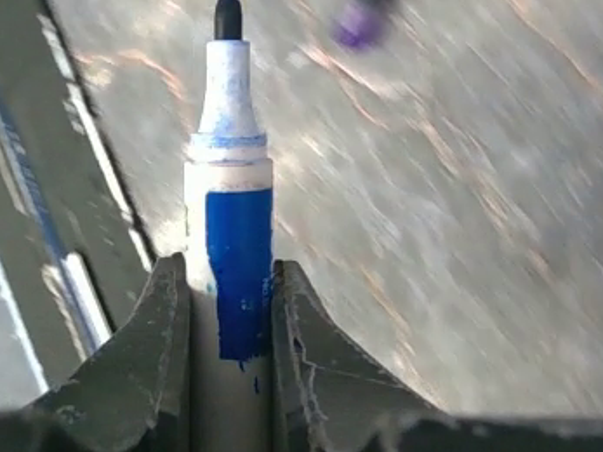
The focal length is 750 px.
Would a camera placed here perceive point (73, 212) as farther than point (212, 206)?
Yes

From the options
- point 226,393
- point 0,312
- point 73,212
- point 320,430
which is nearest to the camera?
point 320,430

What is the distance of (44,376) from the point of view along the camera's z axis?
36.5 centimetres

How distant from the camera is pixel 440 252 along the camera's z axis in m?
0.20

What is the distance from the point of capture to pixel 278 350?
100 mm

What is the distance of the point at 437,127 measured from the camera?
195 millimetres

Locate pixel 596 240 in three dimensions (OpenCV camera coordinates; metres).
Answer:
(0.066, 0.003, 0.175)

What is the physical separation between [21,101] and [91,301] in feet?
0.31

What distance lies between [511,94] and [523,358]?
6.6cm

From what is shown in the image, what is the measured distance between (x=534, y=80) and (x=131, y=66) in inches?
6.05

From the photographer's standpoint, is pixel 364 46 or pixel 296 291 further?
pixel 364 46

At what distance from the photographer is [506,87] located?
0.591ft

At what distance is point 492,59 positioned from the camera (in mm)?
180

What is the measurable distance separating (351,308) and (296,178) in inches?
1.68

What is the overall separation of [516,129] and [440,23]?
0.03 metres

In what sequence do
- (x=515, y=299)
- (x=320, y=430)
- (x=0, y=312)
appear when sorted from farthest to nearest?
(x=0, y=312) > (x=515, y=299) > (x=320, y=430)

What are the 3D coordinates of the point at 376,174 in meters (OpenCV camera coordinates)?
(0.020, -0.014, 0.211)

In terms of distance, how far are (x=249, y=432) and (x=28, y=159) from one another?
10.08 inches

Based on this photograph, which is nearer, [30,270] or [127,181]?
[127,181]

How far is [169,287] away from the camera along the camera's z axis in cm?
12.3

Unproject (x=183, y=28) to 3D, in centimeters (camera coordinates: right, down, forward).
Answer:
(-4.0, -6.7, 24.9)

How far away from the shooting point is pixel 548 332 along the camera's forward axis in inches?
7.40

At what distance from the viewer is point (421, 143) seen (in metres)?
0.20
